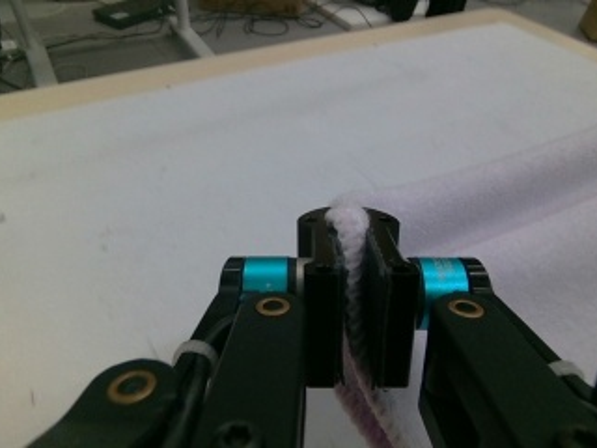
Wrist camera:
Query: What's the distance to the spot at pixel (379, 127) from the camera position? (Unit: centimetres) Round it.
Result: Approximately 29 cm
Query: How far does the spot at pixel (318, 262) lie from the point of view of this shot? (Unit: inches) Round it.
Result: Approximately 3 in
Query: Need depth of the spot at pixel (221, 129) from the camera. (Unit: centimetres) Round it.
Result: Approximately 27 cm
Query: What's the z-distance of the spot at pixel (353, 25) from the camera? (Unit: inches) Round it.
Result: Approximately 79 in
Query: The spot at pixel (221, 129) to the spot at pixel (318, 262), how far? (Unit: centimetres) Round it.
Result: Approximately 21 cm
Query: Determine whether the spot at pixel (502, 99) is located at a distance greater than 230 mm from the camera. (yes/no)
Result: Yes
